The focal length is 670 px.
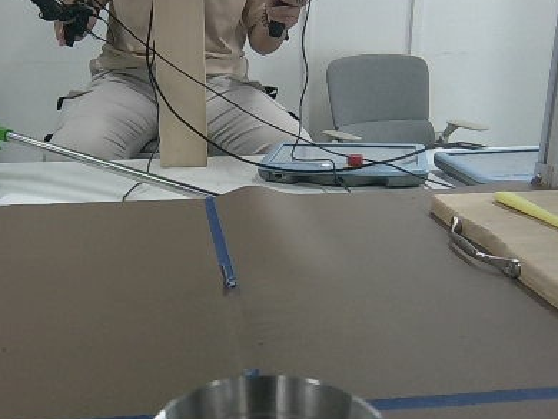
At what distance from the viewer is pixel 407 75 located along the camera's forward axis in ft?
6.187

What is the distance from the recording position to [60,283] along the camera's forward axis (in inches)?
16.25

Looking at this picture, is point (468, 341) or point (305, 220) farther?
point (305, 220)

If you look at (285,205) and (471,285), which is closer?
(471,285)

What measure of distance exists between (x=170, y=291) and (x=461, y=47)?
1775mm

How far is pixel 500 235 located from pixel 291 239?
149 mm

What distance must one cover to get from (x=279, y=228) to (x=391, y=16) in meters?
1.546

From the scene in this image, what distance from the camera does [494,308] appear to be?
405 millimetres

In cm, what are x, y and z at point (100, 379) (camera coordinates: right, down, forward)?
(-8.7, 8.3, 31.7)

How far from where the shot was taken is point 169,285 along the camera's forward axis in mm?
416

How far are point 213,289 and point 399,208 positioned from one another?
9.06 inches

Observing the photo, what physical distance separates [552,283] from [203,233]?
24.0 cm

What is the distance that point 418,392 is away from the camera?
31.8cm

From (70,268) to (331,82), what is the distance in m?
1.505

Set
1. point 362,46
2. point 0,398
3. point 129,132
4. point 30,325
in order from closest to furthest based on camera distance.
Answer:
point 0,398 → point 30,325 → point 129,132 → point 362,46

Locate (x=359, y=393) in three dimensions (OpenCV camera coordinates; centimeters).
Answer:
(3.8, 8.6, 31.3)

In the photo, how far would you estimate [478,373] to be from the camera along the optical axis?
335 millimetres

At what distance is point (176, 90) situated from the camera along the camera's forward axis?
986 mm

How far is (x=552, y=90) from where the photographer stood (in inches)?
26.97

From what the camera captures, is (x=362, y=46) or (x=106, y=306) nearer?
(x=106, y=306)

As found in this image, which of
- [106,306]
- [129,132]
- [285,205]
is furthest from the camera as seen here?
[129,132]

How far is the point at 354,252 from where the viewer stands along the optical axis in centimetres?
47.9

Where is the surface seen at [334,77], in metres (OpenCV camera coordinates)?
(0.150, -0.361, 1.852)
